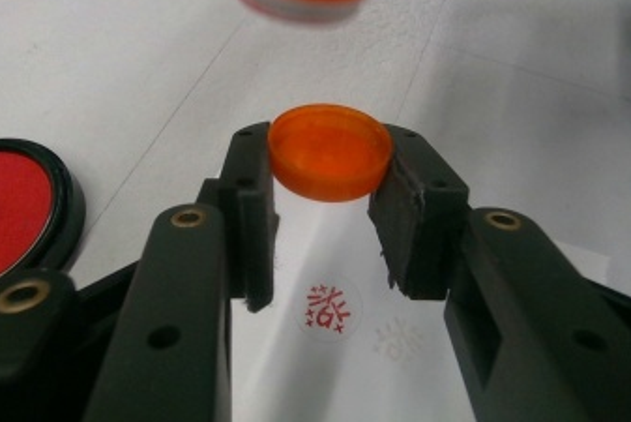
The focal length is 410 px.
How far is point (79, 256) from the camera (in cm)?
14.9
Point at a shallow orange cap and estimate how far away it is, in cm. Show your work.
Location: (330, 145)
Edges: (270, 153), (390, 153)
Size in pixels = 390 − 270 = 120 px
True size ≈ 2.3 cm
Distance from the camera = focal length × true size / size in pixels = 410 × 2.3 / 120 = 7.9 cm
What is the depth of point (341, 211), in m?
0.157
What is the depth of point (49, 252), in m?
0.137
